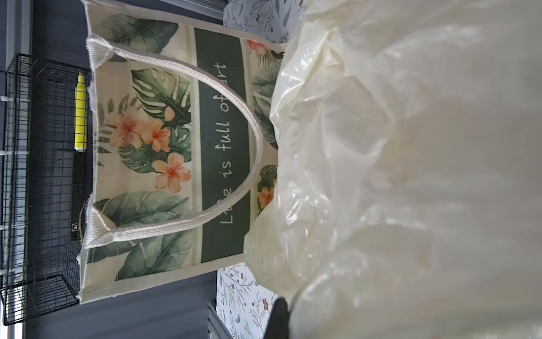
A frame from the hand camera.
> How far does the spot at 233,216 lie from the point of view of this shot?
0.333 m.
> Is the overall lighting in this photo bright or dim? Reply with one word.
Dim
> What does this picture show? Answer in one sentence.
A sideways view shows a tote bag printed with orange flowers and green leaves, with crinkled whitish plastic in front and a black wire basket at the left.
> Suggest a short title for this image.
Floral tote beside pale plastic
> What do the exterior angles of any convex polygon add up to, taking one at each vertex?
They always add up to 360 degrees.
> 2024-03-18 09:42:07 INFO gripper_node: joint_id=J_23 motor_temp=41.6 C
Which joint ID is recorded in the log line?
J_23
